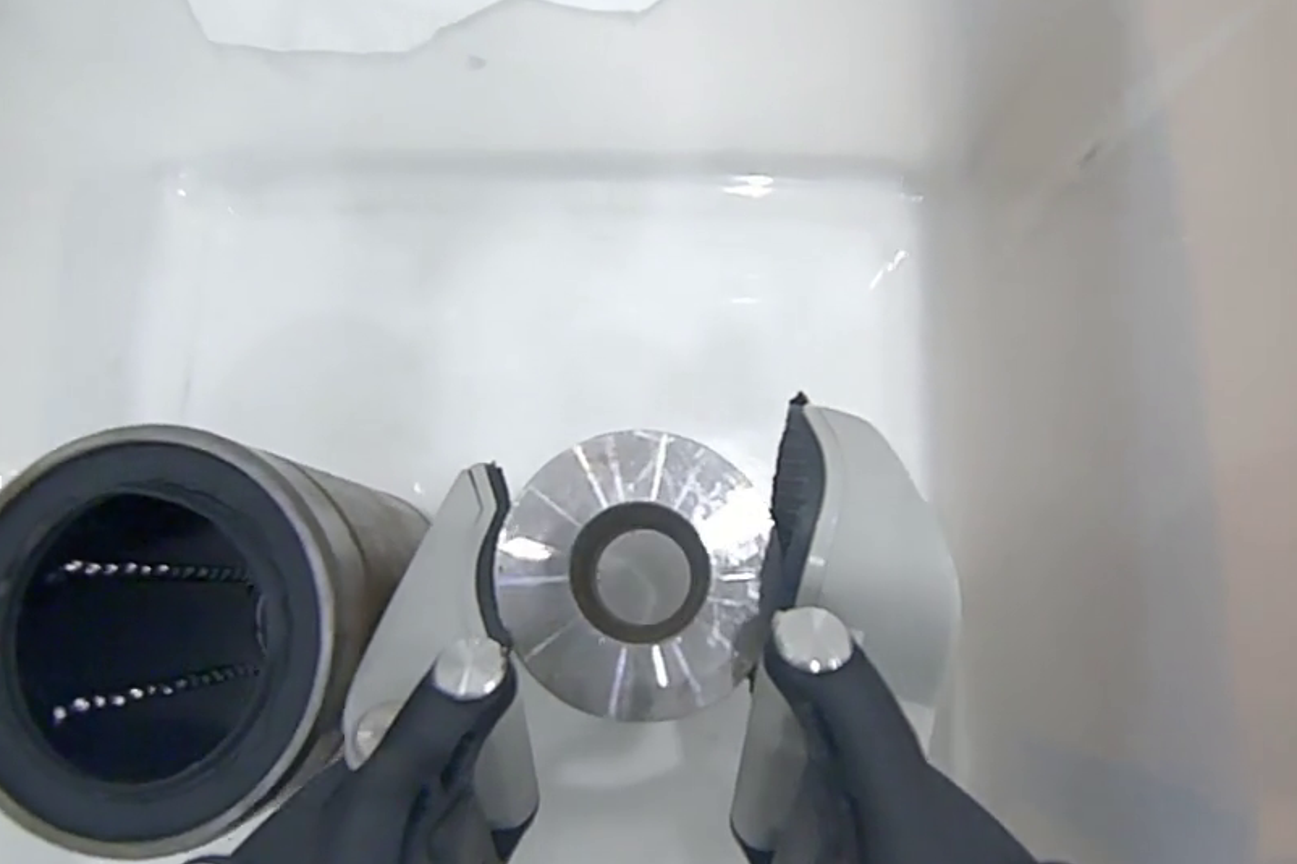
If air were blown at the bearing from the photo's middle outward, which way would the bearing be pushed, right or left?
left

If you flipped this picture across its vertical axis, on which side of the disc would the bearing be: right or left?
right

